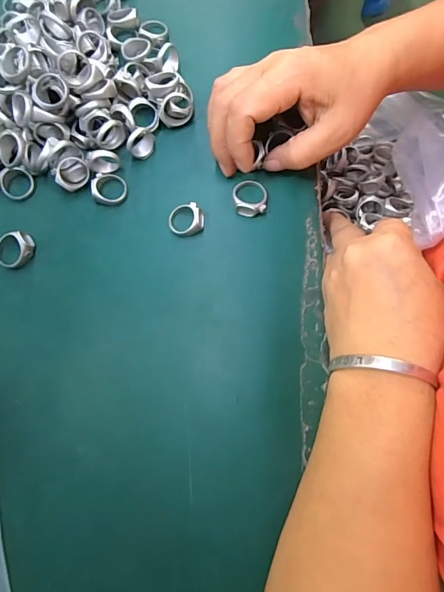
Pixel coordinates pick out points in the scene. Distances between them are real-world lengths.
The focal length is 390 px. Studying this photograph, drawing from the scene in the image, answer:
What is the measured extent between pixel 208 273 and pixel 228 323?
0.04 m

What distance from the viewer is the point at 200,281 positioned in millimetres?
263

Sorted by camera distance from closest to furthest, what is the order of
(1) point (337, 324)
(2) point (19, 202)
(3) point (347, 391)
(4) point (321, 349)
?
1. (3) point (347, 391)
2. (1) point (337, 324)
3. (4) point (321, 349)
4. (2) point (19, 202)

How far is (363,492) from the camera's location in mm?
185

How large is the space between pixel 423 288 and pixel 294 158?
0.11 metres

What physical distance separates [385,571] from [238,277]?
0.17 meters

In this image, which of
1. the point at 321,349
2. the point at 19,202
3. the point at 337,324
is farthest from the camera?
the point at 19,202

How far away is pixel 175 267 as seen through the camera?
0.872 feet

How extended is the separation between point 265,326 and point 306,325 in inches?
1.06

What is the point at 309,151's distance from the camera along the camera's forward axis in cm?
24.5

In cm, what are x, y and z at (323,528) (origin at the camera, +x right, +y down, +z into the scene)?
(4.8, 10.8, 19.0)

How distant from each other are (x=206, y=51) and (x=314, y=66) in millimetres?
125

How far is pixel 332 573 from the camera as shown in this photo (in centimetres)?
17.8

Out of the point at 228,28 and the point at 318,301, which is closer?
the point at 318,301

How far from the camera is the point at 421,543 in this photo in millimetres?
178

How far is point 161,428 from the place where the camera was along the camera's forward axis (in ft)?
0.82

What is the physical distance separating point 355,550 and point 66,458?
171mm

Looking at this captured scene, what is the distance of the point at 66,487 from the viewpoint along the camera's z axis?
24.5 centimetres

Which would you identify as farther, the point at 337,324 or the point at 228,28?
the point at 228,28

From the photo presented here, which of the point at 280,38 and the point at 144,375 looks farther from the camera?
the point at 280,38

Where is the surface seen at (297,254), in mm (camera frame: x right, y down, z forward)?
(53, -29, 266)

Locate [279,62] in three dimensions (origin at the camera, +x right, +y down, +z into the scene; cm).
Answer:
(3.5, -14.1, 22.4)

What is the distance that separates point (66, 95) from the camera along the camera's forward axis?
0.880 ft
